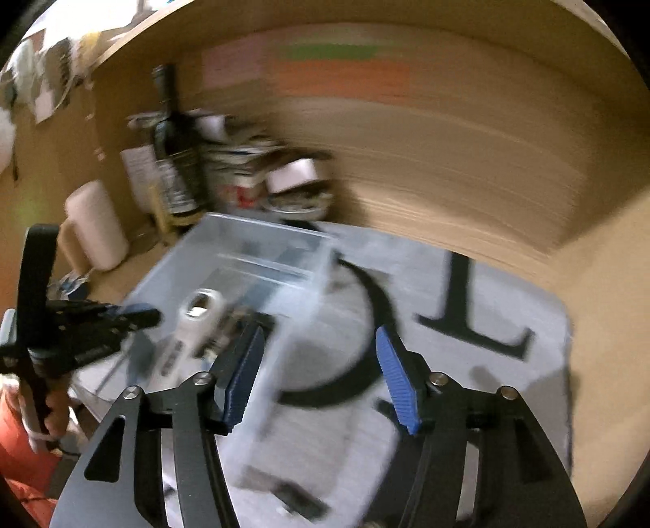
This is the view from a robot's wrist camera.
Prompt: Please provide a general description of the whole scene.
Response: A wide-angle view shows a translucent plastic container with several items inside, resting on a grey surface marked with large black lettering. Behind it are a dark bottle, a pale mug and a cluttered pile of items against a wooden-looking background. Black gripper fingers with blue pads extend from the lower edge, and another black device is visible at the left near a person's hand.

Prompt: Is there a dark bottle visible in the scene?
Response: Yes, there is.

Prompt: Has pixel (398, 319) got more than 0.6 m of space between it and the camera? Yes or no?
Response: no

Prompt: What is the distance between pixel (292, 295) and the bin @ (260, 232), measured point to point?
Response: 0.083 m

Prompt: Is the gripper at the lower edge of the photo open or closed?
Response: The gripper is open.

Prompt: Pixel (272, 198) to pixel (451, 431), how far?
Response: 0.378 m

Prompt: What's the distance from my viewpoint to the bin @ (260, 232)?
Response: 0.278 m

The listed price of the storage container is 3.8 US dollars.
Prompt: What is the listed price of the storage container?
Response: 3.8 US dollars.

